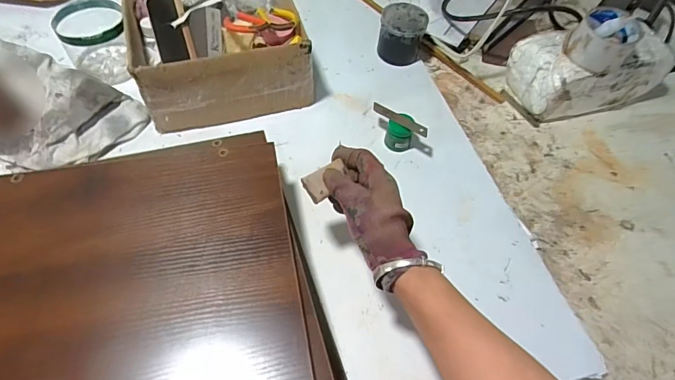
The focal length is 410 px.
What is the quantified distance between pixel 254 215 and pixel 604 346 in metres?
0.442

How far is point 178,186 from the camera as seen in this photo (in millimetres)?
453

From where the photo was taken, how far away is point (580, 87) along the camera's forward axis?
66.6cm

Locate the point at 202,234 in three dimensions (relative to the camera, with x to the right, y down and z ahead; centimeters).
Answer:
(-14.0, 4.6, 42.3)

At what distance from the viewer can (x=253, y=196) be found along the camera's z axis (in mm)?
453

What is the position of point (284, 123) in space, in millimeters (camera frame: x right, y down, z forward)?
(-85, -107, 657)

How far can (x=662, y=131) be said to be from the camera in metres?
0.712

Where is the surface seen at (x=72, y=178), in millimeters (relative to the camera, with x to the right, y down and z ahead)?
(-297, -13, 457)

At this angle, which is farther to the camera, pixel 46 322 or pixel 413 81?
pixel 413 81

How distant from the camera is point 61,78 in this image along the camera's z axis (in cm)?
65.2

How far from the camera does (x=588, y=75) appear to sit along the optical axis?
657 mm

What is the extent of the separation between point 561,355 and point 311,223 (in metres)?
0.337

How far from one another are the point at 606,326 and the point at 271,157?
0.462 metres

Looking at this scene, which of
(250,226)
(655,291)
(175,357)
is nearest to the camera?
(175,357)

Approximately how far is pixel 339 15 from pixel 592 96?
50.1cm

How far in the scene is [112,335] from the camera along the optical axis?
0.360m

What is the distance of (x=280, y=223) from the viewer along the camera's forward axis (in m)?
0.434

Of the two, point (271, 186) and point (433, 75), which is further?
point (433, 75)

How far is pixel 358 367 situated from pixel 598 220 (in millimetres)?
412

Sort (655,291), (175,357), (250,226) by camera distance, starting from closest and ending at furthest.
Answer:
(175,357) → (250,226) → (655,291)

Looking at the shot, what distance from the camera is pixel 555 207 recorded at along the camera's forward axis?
618 millimetres
